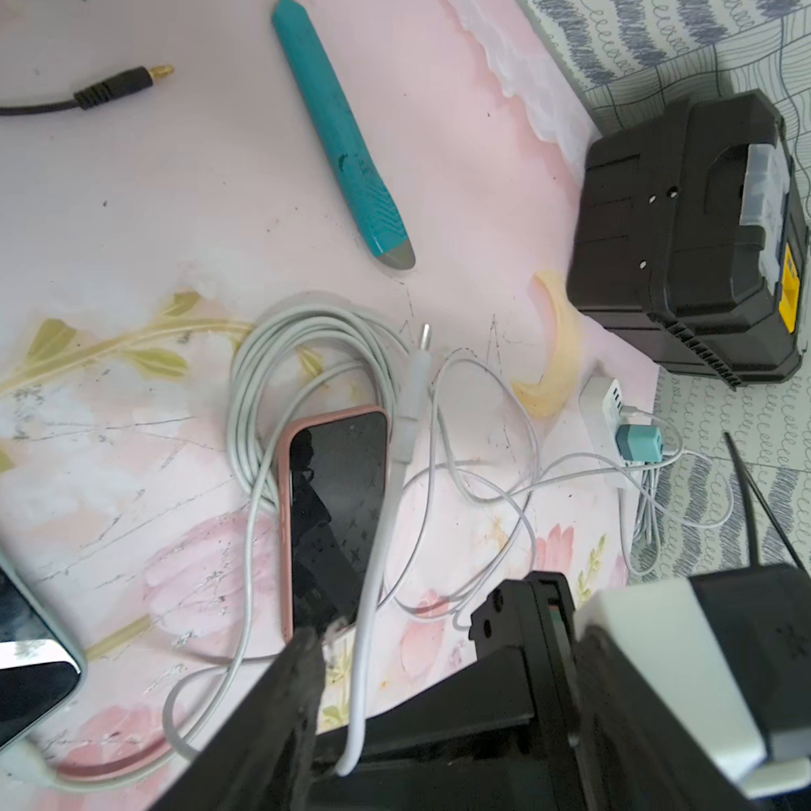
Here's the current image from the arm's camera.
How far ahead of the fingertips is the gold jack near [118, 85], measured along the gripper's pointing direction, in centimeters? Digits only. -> 18.5
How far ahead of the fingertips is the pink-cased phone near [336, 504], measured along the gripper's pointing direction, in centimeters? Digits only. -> 16.4
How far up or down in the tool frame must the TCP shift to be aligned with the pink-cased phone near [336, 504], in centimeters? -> down by 9.9
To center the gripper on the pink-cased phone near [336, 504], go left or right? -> left
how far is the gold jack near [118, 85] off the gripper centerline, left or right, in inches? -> left by 6.0
